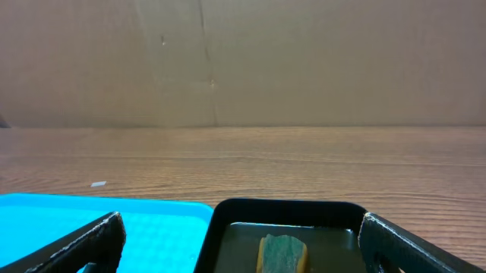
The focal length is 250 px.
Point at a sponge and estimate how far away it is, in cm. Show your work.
Pixel: (282, 251)
Edges: (258, 253), (307, 253)
Apparent size = 307 - 258 = 49 px
True size ≈ 5.2 cm
Depth = focal length × true size / apparent size = 250 × 5.2 / 49 = 26.5 cm
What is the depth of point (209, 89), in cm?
62.2
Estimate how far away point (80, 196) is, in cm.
40.5
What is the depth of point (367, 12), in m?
0.490
